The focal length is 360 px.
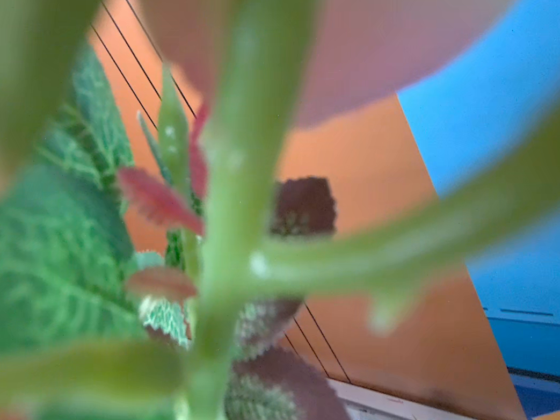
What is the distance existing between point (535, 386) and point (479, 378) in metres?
0.046

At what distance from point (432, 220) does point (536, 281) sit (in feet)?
1.108

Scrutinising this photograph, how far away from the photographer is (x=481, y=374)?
0.454 metres

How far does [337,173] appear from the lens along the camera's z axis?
0.363m

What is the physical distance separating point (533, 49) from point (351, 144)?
0.430 feet

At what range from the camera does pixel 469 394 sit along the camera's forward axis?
0.485 m

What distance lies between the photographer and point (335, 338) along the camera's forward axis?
1.775 ft

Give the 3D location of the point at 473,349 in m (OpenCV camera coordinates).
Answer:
(0.189, 0.129, 0.435)

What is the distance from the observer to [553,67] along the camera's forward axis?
0.824 feet

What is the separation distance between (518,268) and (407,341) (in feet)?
0.540

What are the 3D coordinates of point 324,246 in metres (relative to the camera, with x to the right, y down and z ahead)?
(0.007, 0.006, 0.066)

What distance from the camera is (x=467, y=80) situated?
272 mm

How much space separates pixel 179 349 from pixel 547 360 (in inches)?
17.09

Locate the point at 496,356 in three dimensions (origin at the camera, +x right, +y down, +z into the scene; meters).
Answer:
(0.205, 0.132, 0.427)

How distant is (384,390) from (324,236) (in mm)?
559

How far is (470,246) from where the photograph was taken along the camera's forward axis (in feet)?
0.237

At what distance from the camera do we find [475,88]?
27.3 cm

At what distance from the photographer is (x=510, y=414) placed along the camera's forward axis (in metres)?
0.476
